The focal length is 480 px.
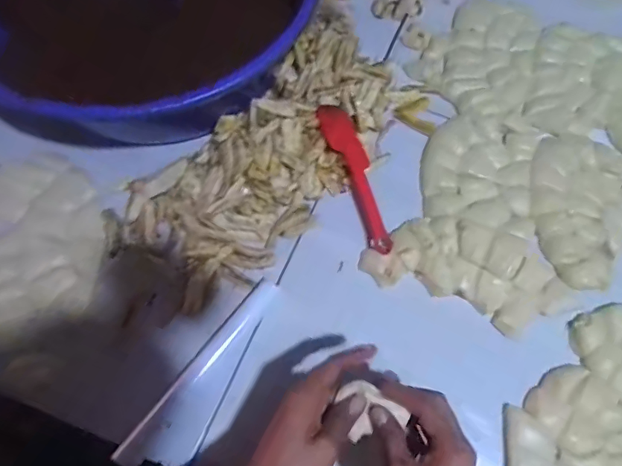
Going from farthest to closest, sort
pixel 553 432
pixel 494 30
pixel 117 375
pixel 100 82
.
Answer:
1. pixel 494 30
2. pixel 100 82
3. pixel 117 375
4. pixel 553 432

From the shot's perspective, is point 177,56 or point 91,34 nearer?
point 91,34

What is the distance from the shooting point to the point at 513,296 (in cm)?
52.9

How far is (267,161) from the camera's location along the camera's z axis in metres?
0.56

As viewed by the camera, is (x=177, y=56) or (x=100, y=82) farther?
(x=177, y=56)

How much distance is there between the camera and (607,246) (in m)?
0.55

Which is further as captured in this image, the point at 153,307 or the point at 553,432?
the point at 153,307

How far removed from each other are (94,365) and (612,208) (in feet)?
2.02

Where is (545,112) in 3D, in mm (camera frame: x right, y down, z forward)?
(316, -163, 611)

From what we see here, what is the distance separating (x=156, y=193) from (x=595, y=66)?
1.989ft

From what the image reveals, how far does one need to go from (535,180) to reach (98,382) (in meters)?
0.54

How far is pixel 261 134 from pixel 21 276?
0.970 feet

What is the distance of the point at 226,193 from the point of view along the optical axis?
552mm

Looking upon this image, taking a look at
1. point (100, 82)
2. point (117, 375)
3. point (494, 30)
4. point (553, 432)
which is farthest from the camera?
point (494, 30)

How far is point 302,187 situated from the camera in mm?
579

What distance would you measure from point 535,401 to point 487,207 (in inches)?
8.64

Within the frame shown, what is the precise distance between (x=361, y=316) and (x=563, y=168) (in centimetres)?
31.4

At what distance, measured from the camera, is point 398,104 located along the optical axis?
0.63 m

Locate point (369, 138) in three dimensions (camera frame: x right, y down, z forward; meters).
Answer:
(0.076, -0.123, 0.613)

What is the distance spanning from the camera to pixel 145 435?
1.629 feet

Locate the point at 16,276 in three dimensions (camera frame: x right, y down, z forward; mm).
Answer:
(-310, 43, 557)

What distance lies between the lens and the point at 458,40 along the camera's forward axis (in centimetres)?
66.2

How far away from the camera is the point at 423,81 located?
0.64 m
